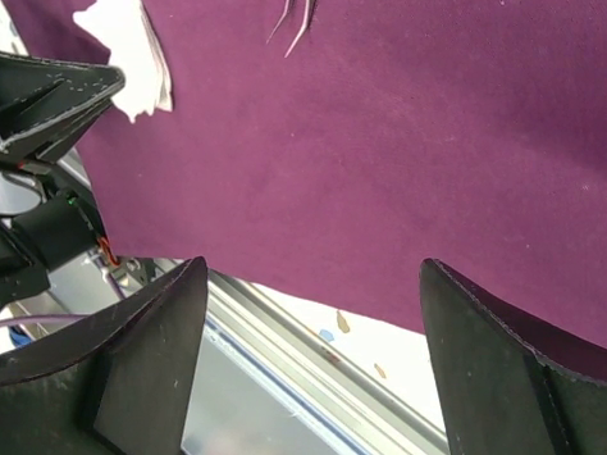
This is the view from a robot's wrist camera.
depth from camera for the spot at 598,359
75 millimeters.
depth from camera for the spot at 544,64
155 millimeters.
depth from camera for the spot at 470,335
100 millimeters.
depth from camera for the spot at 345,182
246 millimeters.
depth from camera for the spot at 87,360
76 millimeters.
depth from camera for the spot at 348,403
370 millimeters.
